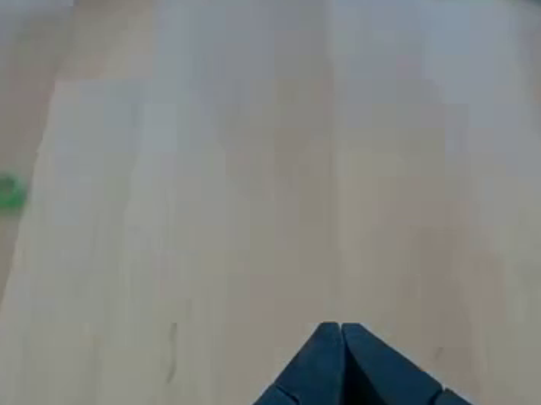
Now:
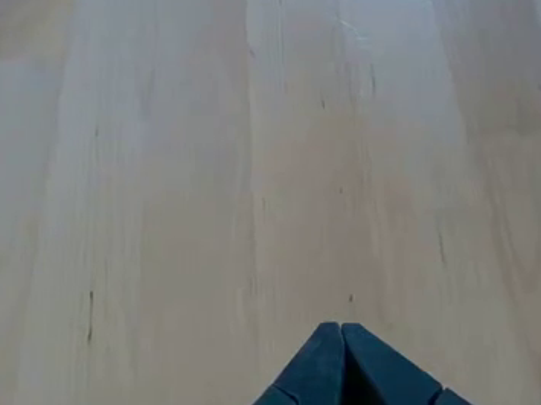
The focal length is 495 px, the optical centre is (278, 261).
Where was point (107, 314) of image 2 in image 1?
[188, 350]
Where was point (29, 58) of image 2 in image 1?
[109, 77]
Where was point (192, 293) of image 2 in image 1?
[275, 334]
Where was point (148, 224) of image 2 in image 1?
[230, 259]
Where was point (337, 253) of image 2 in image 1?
[423, 304]
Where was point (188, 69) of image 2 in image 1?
[271, 100]
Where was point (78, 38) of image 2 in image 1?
[159, 60]
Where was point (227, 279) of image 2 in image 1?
[311, 323]
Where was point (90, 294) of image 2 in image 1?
[170, 328]
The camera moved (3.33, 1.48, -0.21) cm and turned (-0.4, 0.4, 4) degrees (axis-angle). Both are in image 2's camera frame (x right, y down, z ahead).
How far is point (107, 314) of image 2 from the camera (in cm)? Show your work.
In image 1: (188, 350)
Lens distortion: small
Without the rotation = (188, 350) rotated by (0.4, -0.4, -4) degrees = (191, 353)
Shift in x = 191 - 107 = 84 px
Pixels from centre = 191 - 278 = -87 px
Depth = (focal length · move right - pixels from centre · move ahead) / shift = (495 · 3.33 - (-87) · (-0.21)) / 84 = (1648.35 - 18.27) / 84 = 1630.08 / 84 = 19.4 cm
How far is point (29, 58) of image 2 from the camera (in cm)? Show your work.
In image 1: (109, 77)
Lens distortion: small
Without the rotation = (109, 77) rotated by (0.4, -0.4, -4) degrees = (92, 85)
Shift in x = 92 - 29 = 63 px
Pixels from centre = 92 - 278 = -186 px
Depth = (focal length · move right - pixels from centre · move ahead) / shift = (495 · 3.33 - (-186) · (-0.21)) / 63 = (1648.35 - 39.06) / 63 = 1609.29 / 63 = 25.5 cm
